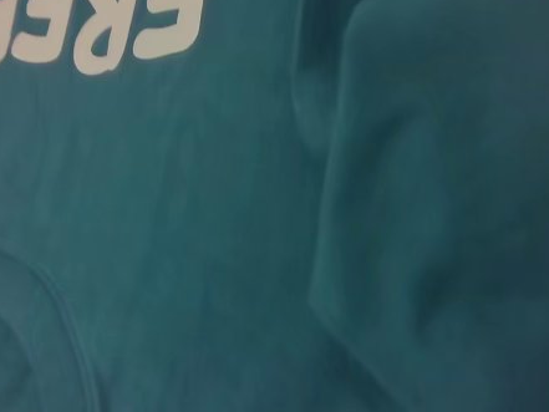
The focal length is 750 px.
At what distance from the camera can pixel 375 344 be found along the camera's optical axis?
0.220 metres

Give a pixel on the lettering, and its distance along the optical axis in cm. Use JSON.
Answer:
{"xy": [66, 9], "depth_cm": 33.8}

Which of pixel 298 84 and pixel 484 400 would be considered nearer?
pixel 484 400

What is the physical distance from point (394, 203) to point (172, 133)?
0.324 feet

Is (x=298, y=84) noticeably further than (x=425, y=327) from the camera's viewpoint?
Yes

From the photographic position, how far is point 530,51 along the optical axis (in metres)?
0.215

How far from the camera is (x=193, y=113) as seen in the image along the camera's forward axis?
282 millimetres

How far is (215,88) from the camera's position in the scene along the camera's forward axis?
0.280 metres

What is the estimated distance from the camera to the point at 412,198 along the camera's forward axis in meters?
0.223

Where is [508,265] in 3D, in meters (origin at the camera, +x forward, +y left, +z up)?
(0.206, -0.063, -0.016)

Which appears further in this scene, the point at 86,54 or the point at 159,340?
the point at 86,54

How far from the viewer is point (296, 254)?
243 mm

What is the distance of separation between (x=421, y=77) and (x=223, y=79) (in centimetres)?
8.0

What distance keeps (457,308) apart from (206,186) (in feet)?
0.338

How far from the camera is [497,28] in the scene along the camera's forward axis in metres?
0.221

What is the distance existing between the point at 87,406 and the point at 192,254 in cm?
6.8

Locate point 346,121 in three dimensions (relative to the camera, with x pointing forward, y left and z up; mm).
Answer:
(241, -23, 27)

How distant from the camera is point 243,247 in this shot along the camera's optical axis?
0.255 metres
